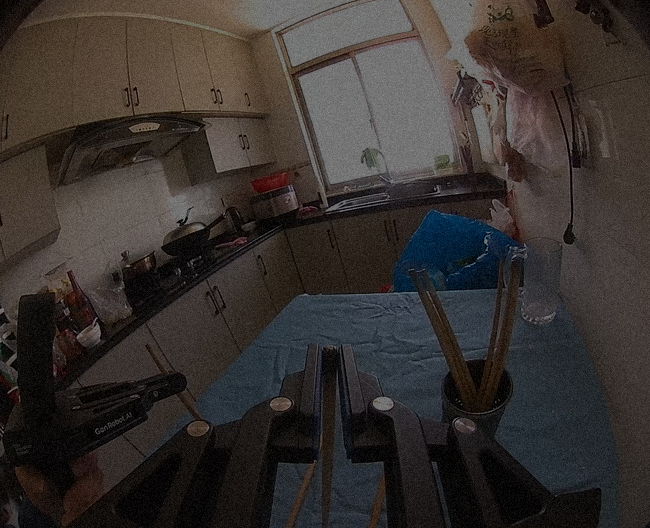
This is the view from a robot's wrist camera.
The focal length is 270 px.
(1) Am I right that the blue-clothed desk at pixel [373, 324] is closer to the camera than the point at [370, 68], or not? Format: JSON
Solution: {"value": true}
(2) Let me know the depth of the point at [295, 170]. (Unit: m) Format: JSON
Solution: {"value_m": 2.195}
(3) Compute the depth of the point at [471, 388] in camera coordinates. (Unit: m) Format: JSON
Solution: {"value_m": 0.244}
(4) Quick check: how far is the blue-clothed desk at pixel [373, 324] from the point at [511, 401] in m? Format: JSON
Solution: {"value_m": 0.333}
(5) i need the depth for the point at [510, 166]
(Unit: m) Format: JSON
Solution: {"value_m": 0.814}
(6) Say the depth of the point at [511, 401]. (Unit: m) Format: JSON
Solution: {"value_m": 0.269}
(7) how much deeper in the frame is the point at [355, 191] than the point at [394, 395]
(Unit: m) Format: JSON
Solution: {"value_m": 1.710}
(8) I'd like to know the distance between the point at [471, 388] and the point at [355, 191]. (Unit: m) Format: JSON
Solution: {"value_m": 1.964}
